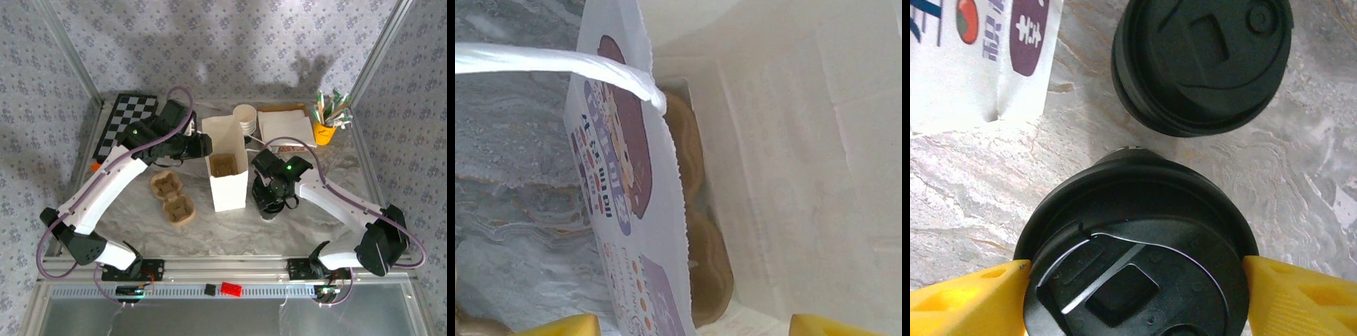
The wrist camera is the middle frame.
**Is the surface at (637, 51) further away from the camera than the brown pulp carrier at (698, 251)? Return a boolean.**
false

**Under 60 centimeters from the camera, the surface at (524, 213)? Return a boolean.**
true

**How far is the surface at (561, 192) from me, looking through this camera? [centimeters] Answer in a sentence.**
The surface at (561, 192) has a depth from the camera of 35.8 centimeters.

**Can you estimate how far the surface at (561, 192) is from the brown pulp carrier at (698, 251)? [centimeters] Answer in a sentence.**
The brown pulp carrier at (698, 251) and the surface at (561, 192) sit about 14.0 centimeters from each other.

